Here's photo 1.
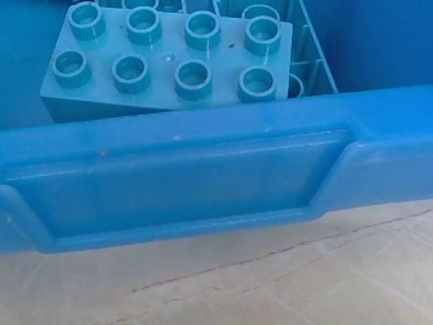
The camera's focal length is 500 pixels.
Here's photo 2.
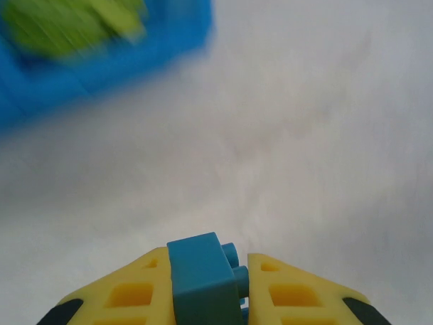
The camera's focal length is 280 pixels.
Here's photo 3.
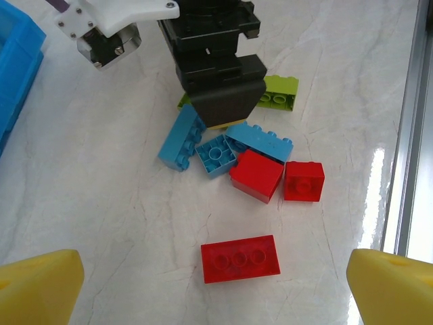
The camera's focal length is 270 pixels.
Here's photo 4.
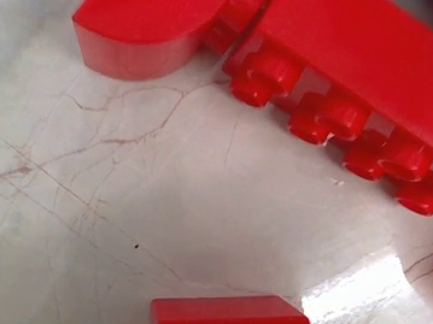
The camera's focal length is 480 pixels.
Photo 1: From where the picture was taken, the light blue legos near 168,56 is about 13.0cm away.
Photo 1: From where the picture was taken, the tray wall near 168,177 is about 11.0cm away.
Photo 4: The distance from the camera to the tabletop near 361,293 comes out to 11.9cm.
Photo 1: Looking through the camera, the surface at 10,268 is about 14.4cm away.
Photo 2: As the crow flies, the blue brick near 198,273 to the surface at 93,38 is 21.4cm.
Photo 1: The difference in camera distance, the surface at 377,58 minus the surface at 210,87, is 2.3cm.
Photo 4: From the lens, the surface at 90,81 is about 10.8cm away.
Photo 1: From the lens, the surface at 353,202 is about 13.2cm away.
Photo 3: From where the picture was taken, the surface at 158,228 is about 26.8cm away.
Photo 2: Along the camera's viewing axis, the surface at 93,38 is 21.8cm out.
